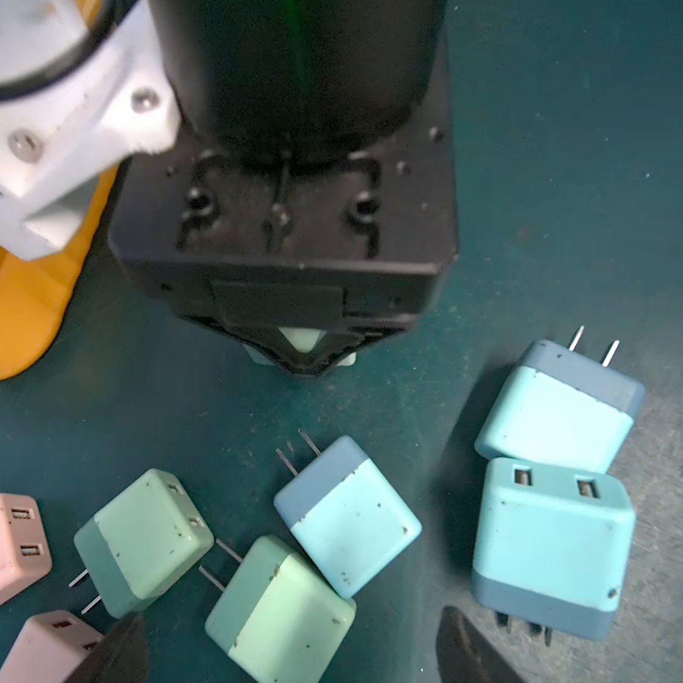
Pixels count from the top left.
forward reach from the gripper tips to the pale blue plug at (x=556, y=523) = 30 mm
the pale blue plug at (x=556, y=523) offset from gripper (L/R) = Right by 81 mm
